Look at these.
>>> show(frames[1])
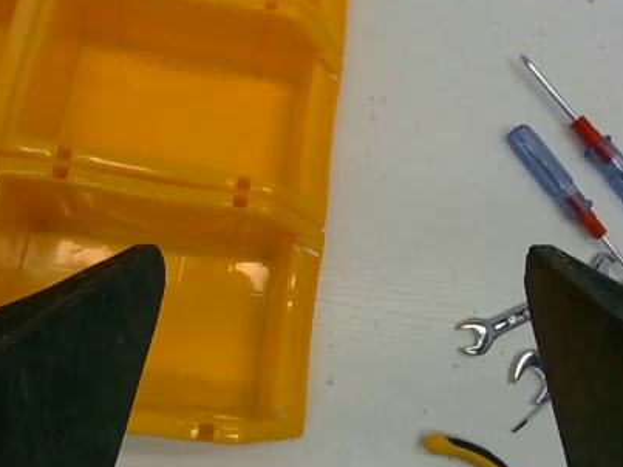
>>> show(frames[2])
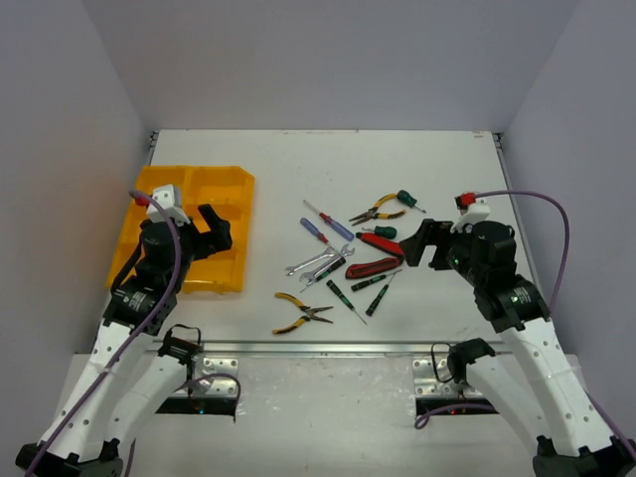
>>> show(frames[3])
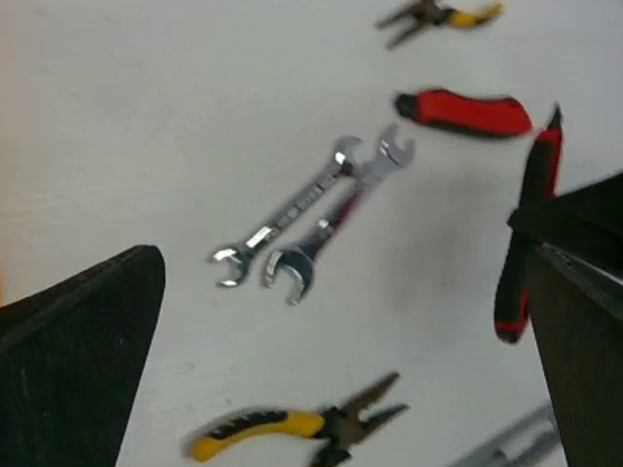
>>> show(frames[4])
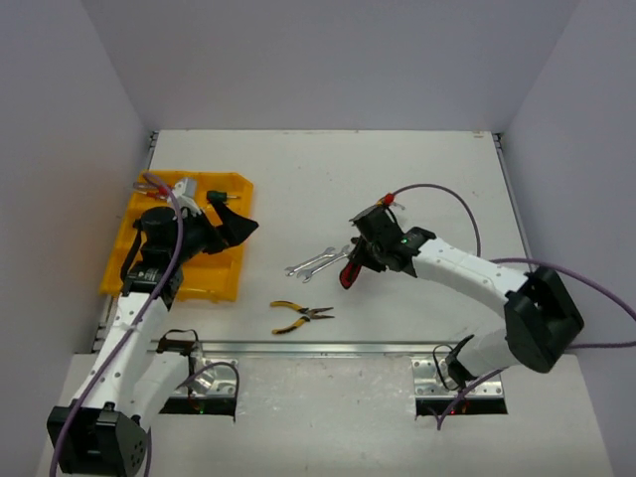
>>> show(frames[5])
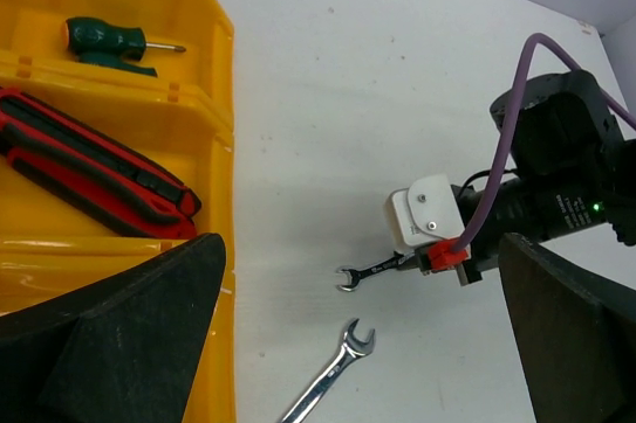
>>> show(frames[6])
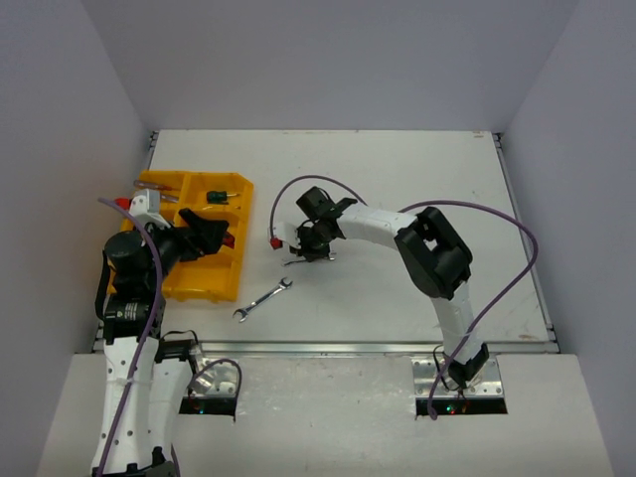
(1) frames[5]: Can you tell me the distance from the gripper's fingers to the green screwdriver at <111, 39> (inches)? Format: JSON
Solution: {"value_in": 13.2}
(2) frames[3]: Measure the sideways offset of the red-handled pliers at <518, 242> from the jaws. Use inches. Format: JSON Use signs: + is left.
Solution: {"left_in": -3.8}
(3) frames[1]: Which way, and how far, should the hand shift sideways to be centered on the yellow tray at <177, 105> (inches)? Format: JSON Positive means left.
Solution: {"left_in": 4.6}
